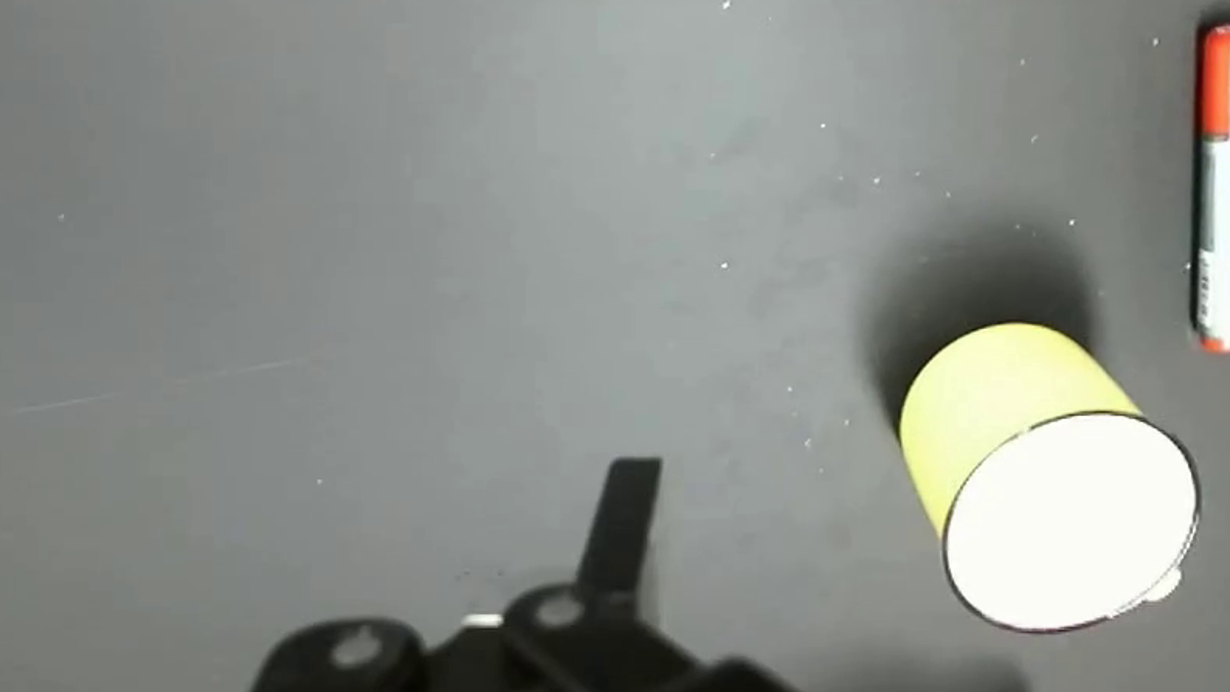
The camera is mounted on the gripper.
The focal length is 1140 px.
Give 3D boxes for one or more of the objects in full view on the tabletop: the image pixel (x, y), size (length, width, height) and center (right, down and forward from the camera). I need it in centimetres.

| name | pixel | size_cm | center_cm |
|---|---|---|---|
| yellow cup | [1053, 503] | [9.3, 9.1, 8.8] | [16.0, 4.4, 42.4] |

